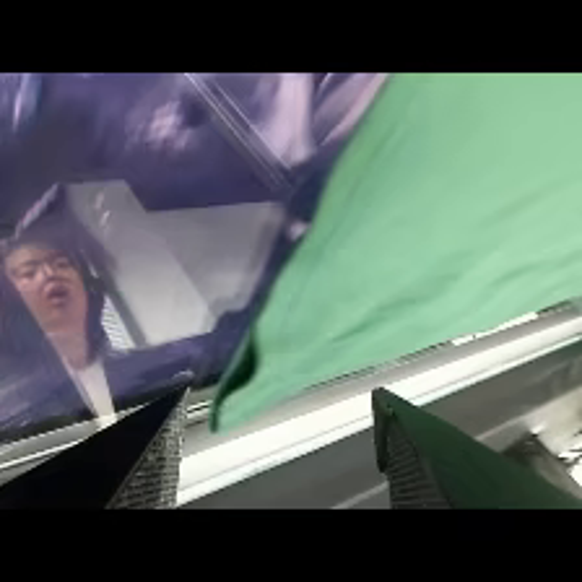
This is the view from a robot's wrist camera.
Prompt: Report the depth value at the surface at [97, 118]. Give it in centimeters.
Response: 14.1 cm.

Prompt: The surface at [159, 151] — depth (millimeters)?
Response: 158 mm.

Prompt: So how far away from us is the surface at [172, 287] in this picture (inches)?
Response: 7.8 in.

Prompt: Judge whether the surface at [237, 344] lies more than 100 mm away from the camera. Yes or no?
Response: Yes.

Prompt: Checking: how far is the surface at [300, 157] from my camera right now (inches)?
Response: 7.4 in.

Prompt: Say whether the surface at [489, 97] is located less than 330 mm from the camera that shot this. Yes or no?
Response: Yes.

